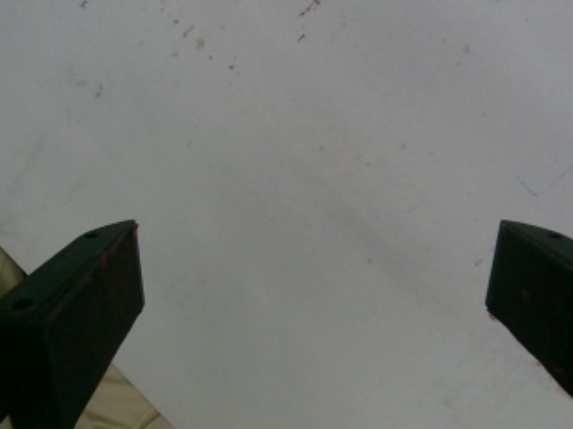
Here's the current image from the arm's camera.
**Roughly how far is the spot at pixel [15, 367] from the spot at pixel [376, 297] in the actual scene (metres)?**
0.189

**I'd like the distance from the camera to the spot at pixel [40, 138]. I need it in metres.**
0.242

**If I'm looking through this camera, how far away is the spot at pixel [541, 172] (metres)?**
0.202

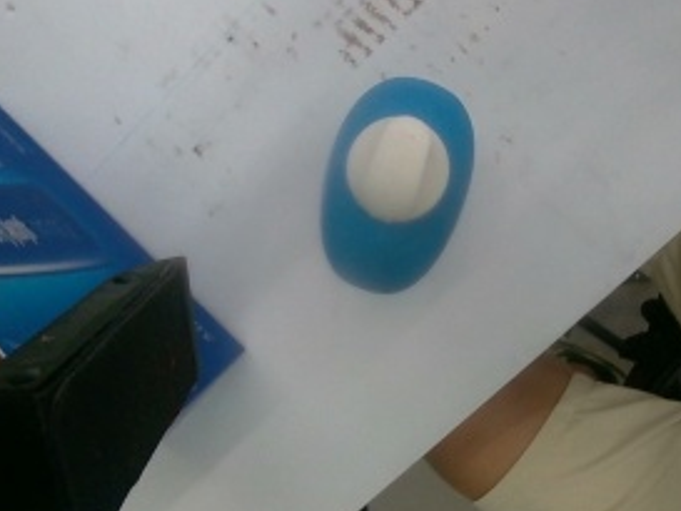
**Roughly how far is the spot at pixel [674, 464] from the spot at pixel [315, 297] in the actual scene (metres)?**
0.339

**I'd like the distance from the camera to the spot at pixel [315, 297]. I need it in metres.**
0.379

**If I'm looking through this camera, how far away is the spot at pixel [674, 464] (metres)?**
0.437

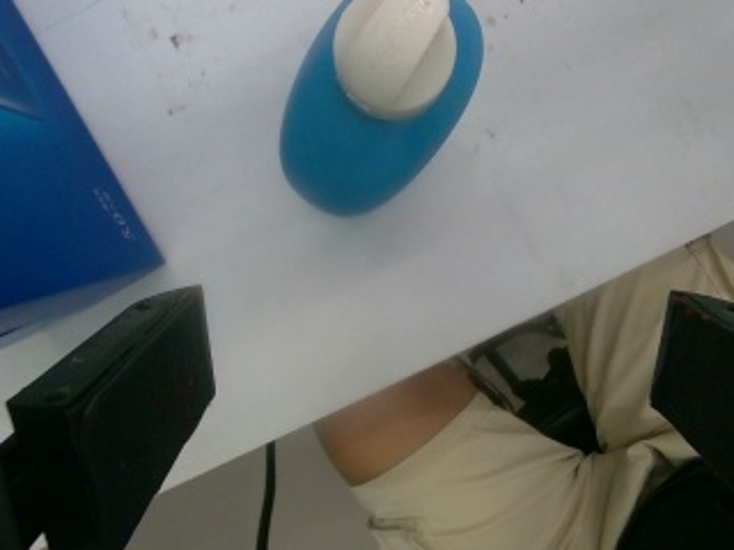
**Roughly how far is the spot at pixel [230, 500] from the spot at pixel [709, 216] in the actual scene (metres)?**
1.030

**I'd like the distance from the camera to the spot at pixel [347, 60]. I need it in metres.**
0.136

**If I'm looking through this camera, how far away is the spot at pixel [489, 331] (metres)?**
0.346

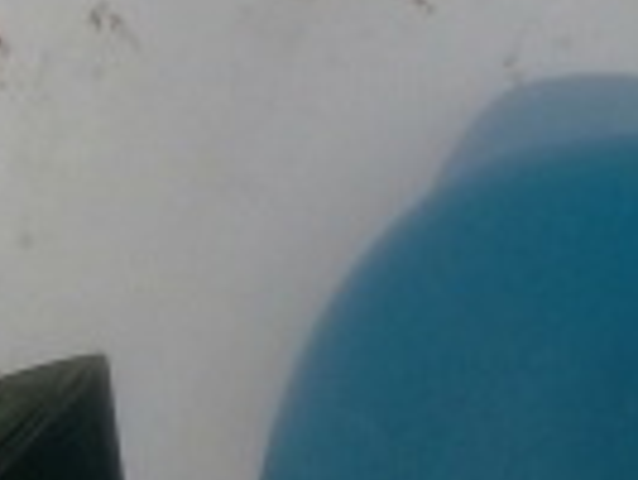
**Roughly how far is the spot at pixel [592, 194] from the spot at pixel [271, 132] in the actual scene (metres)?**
0.164

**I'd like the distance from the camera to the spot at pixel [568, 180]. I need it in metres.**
0.066

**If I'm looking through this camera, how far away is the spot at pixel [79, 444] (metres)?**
0.091

